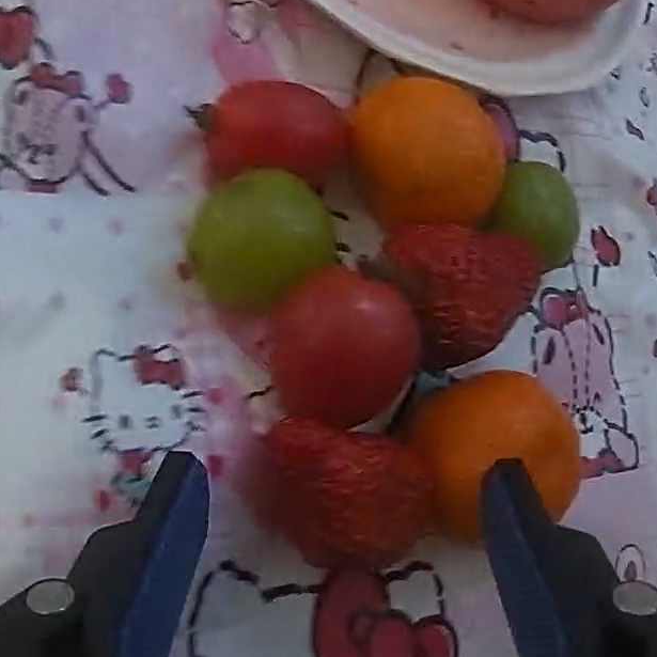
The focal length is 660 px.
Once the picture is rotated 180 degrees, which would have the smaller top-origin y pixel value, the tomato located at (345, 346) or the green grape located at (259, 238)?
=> The tomato
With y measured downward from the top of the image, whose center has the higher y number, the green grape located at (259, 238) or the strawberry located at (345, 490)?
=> The strawberry
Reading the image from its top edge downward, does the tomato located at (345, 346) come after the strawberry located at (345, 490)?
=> No
